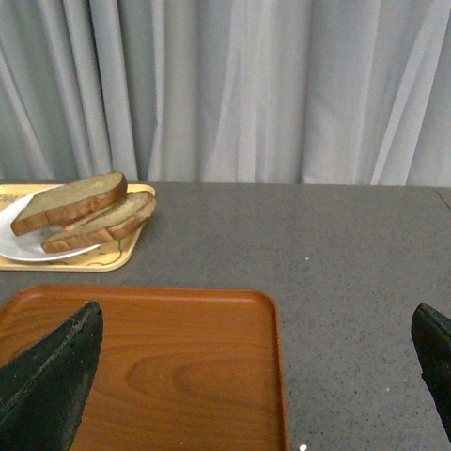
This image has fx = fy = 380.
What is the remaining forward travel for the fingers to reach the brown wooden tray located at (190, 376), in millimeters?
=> 161 mm
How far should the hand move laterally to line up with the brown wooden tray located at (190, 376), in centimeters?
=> left: 4.3 cm
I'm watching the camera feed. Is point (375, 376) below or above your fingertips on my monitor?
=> below
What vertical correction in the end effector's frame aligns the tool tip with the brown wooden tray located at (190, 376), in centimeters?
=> down: 22.7 cm
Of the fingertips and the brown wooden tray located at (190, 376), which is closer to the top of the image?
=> the fingertips
